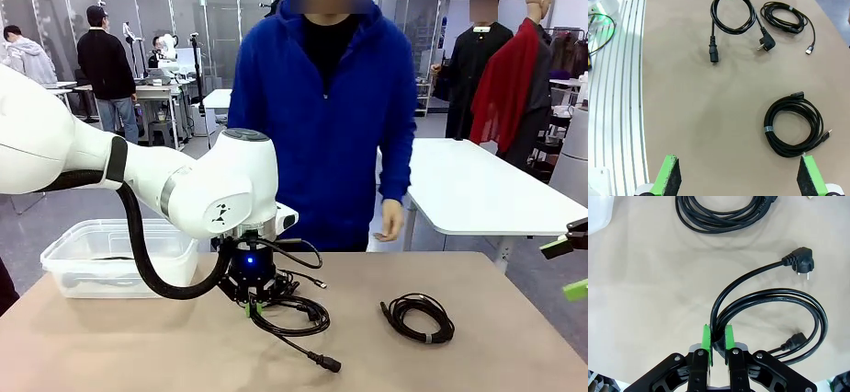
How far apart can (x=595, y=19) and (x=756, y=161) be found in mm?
843

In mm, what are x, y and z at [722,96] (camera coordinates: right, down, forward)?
(8, -3, 458)

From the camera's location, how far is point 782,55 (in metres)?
0.525

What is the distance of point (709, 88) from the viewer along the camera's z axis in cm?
46.7

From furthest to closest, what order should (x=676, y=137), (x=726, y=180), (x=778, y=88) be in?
(x=778, y=88) > (x=676, y=137) > (x=726, y=180)

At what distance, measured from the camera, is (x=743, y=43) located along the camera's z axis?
1.774 feet

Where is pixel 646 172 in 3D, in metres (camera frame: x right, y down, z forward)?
(-0.190, 0.189, 0.504)

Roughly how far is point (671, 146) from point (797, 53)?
1.294ft

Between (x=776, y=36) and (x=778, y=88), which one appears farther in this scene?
(x=776, y=36)

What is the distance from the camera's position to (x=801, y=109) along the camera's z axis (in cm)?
43.2

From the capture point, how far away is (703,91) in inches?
18.28

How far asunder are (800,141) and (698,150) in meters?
0.209

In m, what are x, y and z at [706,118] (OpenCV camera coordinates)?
(-0.026, 0.041, 0.432)

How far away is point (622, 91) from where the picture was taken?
627 millimetres

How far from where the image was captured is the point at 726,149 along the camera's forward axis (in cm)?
40.1

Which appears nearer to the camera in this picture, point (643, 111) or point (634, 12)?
point (643, 111)

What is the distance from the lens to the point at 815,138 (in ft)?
1.305

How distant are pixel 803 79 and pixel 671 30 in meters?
0.371

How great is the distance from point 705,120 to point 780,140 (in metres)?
0.154

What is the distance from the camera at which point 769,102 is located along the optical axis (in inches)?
17.91

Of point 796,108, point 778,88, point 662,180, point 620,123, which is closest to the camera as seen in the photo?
point 662,180

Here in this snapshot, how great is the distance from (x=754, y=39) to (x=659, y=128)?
0.333m

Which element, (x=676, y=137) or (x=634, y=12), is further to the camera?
(x=634, y=12)
